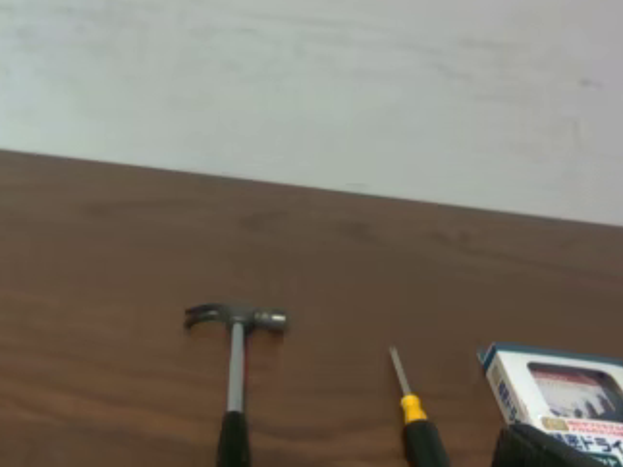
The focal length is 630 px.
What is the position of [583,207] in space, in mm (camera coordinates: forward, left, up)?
(649, -249, 24)

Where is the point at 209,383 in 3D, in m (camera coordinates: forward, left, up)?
(0.357, 0.059, -0.087)

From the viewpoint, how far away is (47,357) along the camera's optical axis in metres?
0.345

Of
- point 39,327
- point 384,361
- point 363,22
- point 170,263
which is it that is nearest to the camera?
point 39,327

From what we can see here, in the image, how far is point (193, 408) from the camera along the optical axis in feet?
1.106

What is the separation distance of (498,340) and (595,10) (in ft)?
0.955

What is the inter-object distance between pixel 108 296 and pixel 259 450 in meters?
0.159

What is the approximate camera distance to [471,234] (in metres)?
0.599

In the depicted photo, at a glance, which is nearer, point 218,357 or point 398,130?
point 218,357

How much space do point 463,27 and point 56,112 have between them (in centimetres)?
37.0

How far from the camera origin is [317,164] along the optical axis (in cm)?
61.4

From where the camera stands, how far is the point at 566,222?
65.6 cm

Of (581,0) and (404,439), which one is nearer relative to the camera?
(404,439)

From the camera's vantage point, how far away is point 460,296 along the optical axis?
1.635 feet

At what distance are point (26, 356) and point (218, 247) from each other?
0.616 ft

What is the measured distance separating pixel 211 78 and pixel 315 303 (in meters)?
0.241

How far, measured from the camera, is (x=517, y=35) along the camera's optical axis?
0.566 meters

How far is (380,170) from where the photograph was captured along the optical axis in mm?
619

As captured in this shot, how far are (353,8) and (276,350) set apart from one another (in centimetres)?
30.5

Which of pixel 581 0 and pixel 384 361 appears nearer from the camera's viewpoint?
pixel 384 361

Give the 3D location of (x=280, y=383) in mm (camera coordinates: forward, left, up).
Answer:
(370, 19, -88)

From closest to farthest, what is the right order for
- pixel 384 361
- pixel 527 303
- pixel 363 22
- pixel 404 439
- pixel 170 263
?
pixel 404 439, pixel 384 361, pixel 170 263, pixel 527 303, pixel 363 22

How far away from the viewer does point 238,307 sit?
1.361ft
